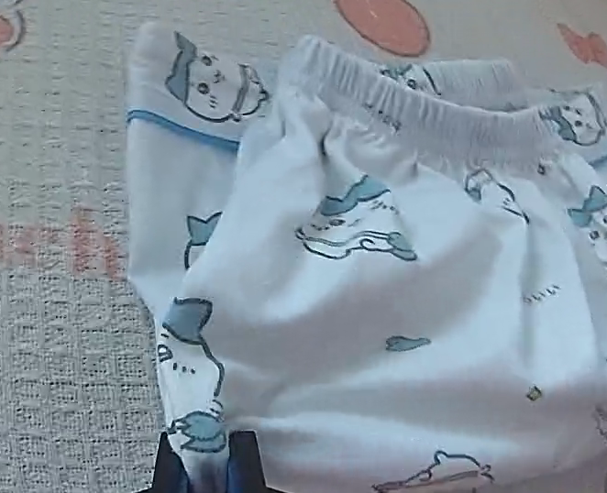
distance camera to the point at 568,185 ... 25.9 cm
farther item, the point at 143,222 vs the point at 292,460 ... The point at 143,222
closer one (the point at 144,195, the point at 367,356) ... The point at 367,356
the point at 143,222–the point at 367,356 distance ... 8.9 cm
